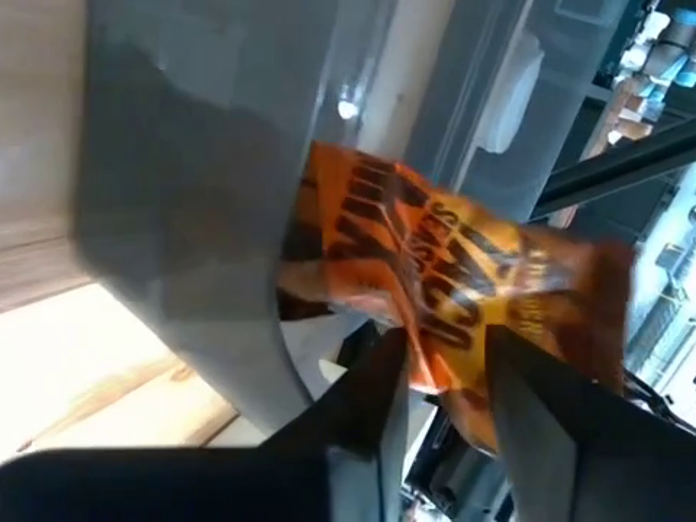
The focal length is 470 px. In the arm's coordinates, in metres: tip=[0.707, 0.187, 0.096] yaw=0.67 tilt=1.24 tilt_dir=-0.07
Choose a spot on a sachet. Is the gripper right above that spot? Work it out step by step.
Sachet: at (464, 313)
Spot straight below the gripper: (165, 222)
Offset right in the image ≈ 0.004 m
Offset up in the image ≈ 0.010 m, after correcting for the viewing angle (in raw pixels, the point is below the landing spot)
Image right, in the arm's axes = (cos(yaw), sin(yaw)) = (cos(0.67), sin(0.67)) = (0.784, 0.621)
Image up, in the arm's axes = (-sin(yaw), cos(yaw)) = (-0.621, 0.784)
Move = offset right * image right + offset up * image up = 0.004 * (0.784, 0.621) + 0.010 * (-0.621, 0.784) = (-0.003, 0.010) m
Target = tip + move = (0.707, 0.187) + (-0.003, 0.010) = (0.704, 0.197) m
Length of the move = sqrt((-0.003)^2 + 0.010^2) = 0.010 m
Lined up (within 0.02 m)? 0.010 < 0.02, so yes
